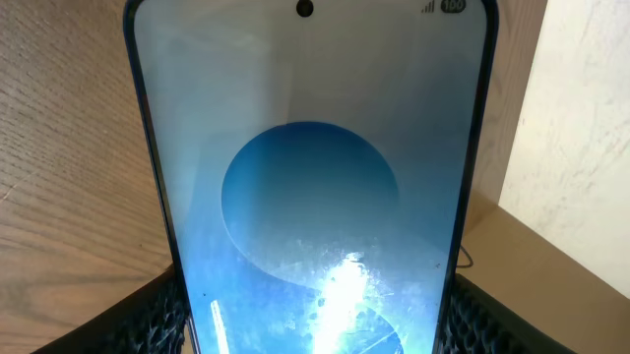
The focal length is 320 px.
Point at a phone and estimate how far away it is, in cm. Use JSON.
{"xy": [311, 97], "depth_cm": 7.0}
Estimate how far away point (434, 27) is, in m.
0.06
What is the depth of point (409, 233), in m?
0.08
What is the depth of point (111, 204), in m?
0.22
